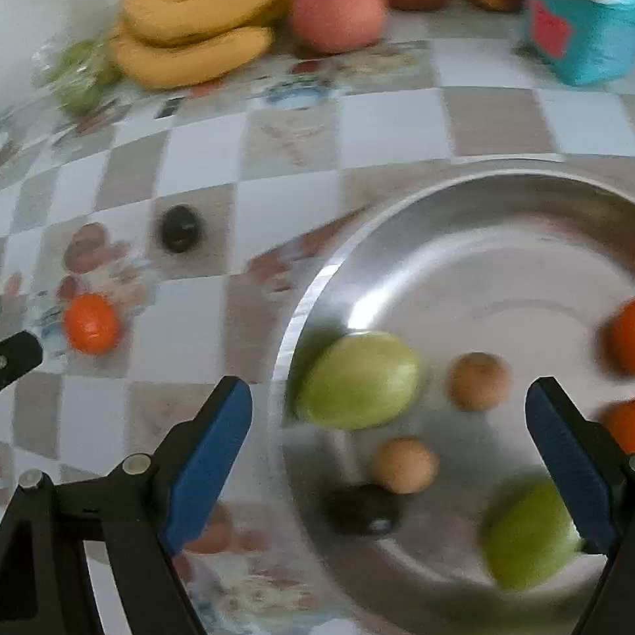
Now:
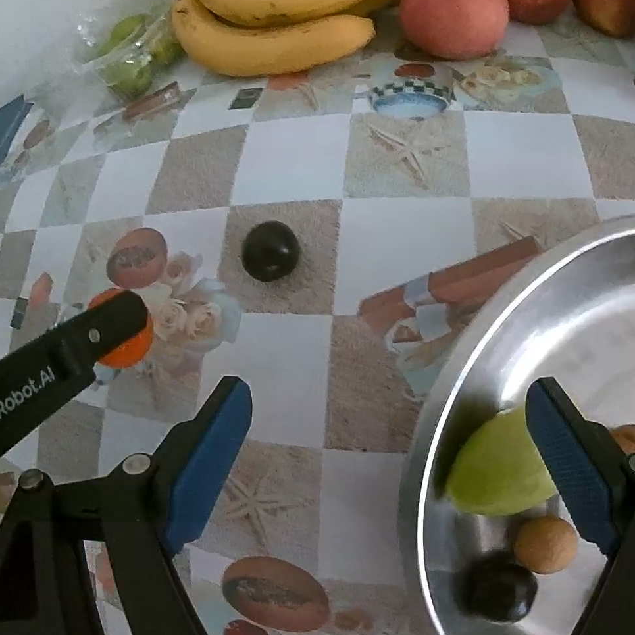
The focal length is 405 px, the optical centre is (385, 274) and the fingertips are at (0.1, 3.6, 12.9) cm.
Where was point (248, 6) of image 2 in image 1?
[165, 29]
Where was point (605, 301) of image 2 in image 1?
[457, 243]
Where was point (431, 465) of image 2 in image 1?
[285, 387]
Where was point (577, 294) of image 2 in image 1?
[424, 238]
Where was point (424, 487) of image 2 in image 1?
[277, 403]
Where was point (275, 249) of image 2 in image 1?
[181, 227]
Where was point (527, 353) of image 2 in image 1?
[375, 291]
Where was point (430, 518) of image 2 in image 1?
[290, 436]
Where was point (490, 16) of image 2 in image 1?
[366, 11]
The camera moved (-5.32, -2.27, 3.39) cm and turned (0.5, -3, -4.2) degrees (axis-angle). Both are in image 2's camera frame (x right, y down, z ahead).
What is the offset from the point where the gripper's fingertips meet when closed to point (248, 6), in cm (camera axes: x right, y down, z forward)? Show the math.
Match in image 1: (165, 29)
Lens distortion: too large to triangulate
Depth ≈ 21.8 cm
Right of the camera ≈ -9.3 cm
Down from the camera ≈ -18.1 cm
Offset = (right, down, depth) - fingertips = (-9.3, -18.1, 21.8) - (0.1, 3.6, 12.9) = (-9.4, -21.7, 8.9) cm
Would the fingertips close on that exact spot? no
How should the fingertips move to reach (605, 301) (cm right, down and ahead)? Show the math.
Match in image 1: (457, 243)
Lens distortion: too large to triangulate
Depth ≈ 16.5 cm
Right of the camera ≈ 10.0 cm
Down from the camera ≈ 1.2 cm
Offset = (right, down, depth) - fingertips = (10.0, 1.2, 16.5) - (0.1, 3.6, 12.9) = (9.9, -2.4, 3.6) cm
Would the fingertips close on that exact spot? no
